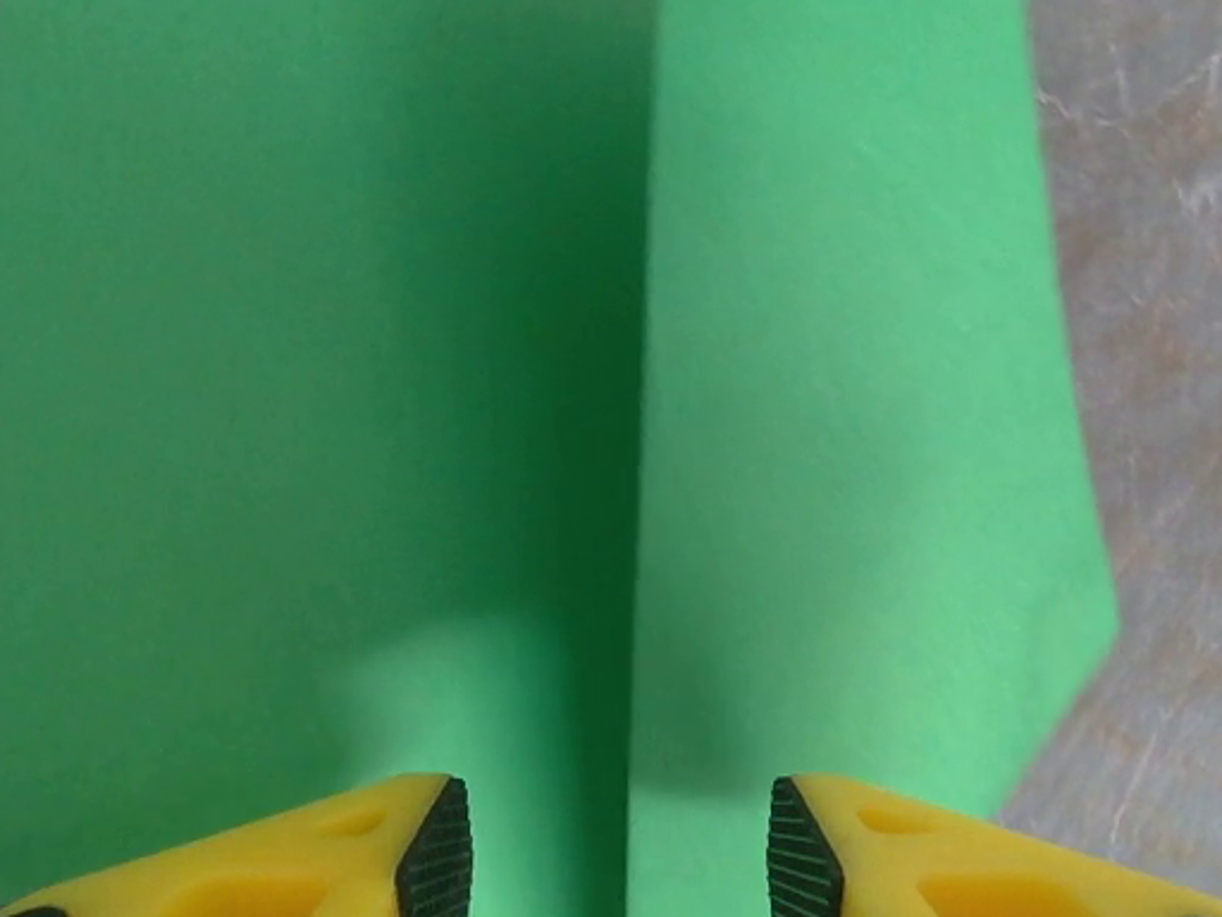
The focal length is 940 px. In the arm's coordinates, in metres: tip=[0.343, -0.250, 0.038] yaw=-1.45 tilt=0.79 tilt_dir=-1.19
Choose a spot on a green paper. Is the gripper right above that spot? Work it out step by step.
Green paper: at (287, 543)
Spot straight below the gripper: (488, 734)
Gap right in the image ≈ -0.021 m
Gap up in the image ≈ 0.029 m
Image right, in the arm's axes = (cos(yaw), sin(yaw)) = (cos(-1.45), sin(-1.45)) = (0.121, -0.993)
Image up, in the arm's axes = (-sin(yaw), cos(yaw)) = (0.993, 0.121)
Move = gap right × image right + gap up × image up = -0.021 × (0.121, -0.993) + 0.029 × (0.993, 0.121) = (0.026, 0.024) m
Target = tip + move = (0.343, -0.250) + (0.026, 0.024) = (0.369, -0.226) m
Length of the move = √(0.026² + 0.024²) = 0.035 m
Lined up (within 0.02 m)? 0.035 ≥ 0.02, so no
